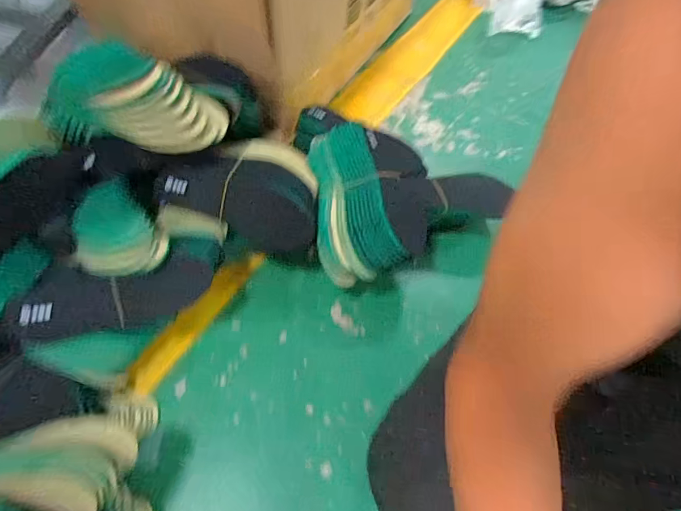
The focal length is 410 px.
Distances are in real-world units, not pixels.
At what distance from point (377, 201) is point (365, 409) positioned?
30.7 centimetres

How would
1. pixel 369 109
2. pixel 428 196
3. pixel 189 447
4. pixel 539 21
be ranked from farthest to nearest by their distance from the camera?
pixel 539 21 → pixel 369 109 → pixel 428 196 → pixel 189 447

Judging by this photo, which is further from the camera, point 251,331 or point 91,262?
point 251,331

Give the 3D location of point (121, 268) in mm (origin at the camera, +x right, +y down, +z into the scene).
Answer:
(-298, 17, 559)

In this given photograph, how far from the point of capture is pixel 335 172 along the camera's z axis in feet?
2.105

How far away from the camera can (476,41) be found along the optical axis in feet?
3.673

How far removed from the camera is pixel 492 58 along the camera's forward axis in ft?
3.573

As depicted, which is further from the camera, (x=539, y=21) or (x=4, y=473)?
(x=539, y=21)

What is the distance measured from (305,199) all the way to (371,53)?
0.561m

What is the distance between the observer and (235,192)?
671 mm

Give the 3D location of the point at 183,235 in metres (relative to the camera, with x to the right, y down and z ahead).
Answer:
(-0.238, -0.030, 0.624)

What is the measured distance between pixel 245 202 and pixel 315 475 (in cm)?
42.0

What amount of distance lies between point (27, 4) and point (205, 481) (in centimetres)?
127.9

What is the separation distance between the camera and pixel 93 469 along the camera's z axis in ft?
1.424

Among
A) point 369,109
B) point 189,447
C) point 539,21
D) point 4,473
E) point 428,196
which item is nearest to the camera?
point 4,473

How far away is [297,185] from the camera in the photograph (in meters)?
0.668

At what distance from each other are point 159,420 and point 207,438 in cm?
7.2

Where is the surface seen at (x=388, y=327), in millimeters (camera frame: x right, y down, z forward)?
(77, 116, 661)

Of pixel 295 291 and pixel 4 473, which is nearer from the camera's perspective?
pixel 4 473

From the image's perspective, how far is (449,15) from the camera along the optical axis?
1.184 metres

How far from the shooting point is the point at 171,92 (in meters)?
0.575

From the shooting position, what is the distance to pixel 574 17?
117.5 centimetres

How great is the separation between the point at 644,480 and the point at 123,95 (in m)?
0.723
